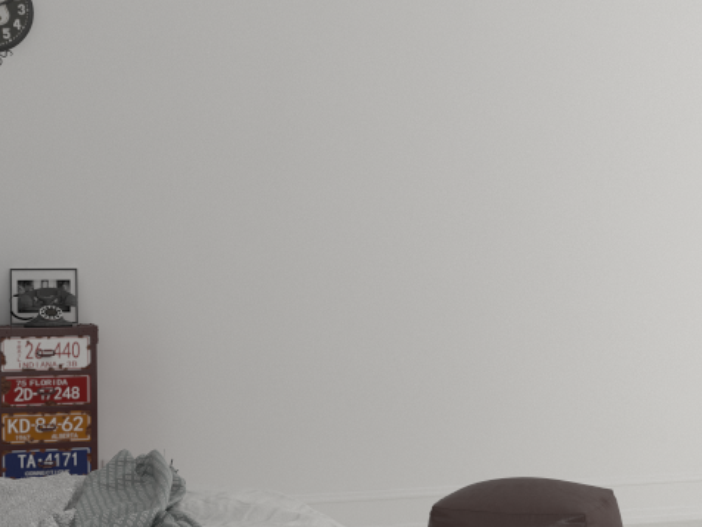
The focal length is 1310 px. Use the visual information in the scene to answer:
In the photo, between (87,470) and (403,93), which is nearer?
(87,470)

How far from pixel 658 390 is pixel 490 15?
6.00 feet

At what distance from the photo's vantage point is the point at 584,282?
5751 millimetres

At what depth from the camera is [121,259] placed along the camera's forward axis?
5266 mm

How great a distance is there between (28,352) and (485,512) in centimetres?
186

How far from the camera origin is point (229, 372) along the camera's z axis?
536 cm

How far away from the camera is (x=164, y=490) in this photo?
2.99m

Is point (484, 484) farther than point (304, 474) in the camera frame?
No

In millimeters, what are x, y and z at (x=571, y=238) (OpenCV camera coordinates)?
(975, -111, 5741)

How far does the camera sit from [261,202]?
213 inches

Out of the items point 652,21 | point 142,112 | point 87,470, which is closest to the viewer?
point 87,470

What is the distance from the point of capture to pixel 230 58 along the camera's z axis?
5391 millimetres

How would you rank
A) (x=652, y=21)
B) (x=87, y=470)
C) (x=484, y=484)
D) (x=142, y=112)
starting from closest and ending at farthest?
(x=484, y=484)
(x=87, y=470)
(x=142, y=112)
(x=652, y=21)

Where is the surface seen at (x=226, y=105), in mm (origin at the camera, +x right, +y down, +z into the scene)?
(-506, -643, 5379)

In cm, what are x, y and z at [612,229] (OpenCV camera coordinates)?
(117, -15, 579)

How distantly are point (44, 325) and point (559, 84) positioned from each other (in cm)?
243

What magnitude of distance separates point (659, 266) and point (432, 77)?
1342 millimetres

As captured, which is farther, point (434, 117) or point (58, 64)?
point (434, 117)

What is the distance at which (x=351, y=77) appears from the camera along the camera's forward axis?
551cm

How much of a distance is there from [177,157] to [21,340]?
983mm

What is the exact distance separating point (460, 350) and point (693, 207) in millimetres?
1288

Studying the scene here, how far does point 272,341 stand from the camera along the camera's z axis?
213 inches

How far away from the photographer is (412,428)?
218 inches
